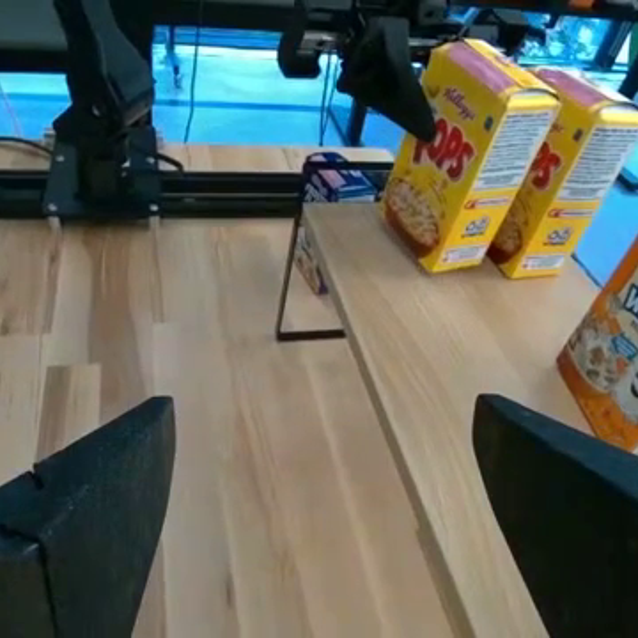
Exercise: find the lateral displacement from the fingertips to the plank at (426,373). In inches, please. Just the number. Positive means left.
-2.9
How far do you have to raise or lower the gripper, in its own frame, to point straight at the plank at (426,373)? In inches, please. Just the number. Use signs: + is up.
-3.5
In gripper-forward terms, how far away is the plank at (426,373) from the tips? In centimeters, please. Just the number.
20.0
